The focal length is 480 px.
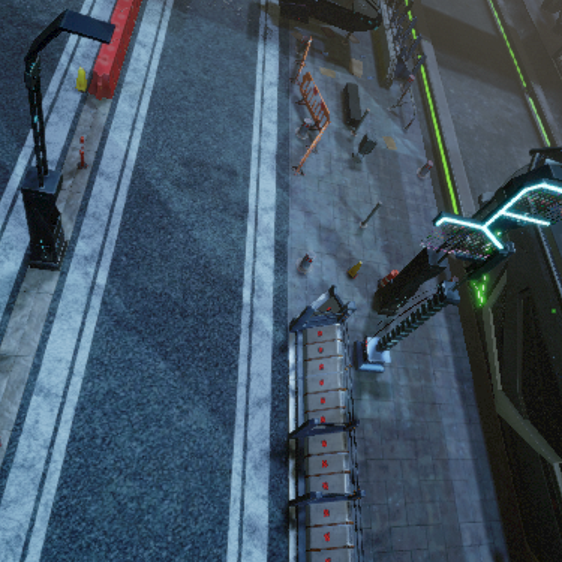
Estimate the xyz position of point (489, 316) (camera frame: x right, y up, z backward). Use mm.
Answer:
(5665, -960, -12376)

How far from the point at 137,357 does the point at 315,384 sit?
357 cm

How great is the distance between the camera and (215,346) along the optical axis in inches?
414

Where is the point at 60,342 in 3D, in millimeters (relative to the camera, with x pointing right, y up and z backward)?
(-3966, -1078, -9735)

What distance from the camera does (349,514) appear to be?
29.4 ft

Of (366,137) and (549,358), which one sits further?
(366,137)

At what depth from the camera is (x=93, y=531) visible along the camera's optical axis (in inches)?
336

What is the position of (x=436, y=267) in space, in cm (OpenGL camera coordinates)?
(346, 31, -1017)

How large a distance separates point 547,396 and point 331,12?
13377 mm

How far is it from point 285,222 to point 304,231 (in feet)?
1.85

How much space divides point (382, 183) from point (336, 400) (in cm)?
741

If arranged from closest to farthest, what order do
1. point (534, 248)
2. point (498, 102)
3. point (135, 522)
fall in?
point (135, 522) → point (534, 248) → point (498, 102)

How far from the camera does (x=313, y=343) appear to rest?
10726 millimetres

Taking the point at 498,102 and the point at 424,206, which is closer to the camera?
the point at 424,206

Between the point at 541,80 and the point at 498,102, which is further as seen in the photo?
the point at 541,80

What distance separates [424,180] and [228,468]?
34.7 ft

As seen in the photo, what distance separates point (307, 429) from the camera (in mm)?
9350

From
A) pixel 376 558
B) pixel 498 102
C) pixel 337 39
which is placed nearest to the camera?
pixel 376 558

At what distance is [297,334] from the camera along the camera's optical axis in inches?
433

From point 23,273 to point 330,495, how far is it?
714 cm

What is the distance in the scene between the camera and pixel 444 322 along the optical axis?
1265 centimetres

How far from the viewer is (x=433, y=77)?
19218 millimetres

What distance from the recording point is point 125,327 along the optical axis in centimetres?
1019
